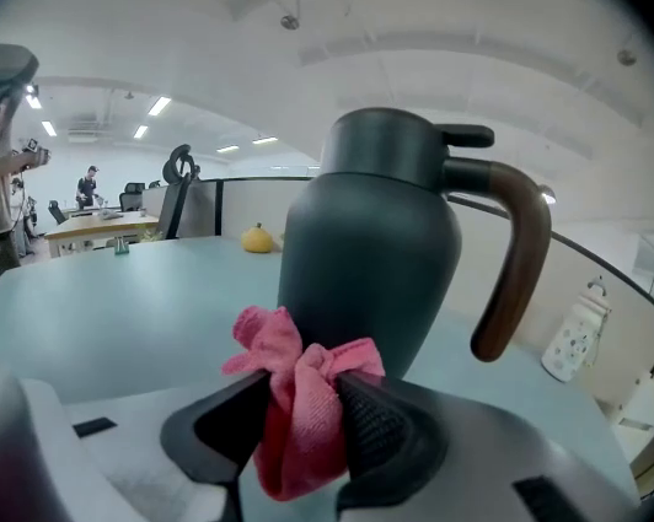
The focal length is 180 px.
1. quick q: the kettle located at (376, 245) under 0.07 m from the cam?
no
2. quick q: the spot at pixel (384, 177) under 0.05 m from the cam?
no
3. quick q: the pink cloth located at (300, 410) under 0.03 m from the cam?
no
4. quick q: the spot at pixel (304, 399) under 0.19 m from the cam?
yes
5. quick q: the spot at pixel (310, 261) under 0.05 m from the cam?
no
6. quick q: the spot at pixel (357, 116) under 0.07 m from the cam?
no
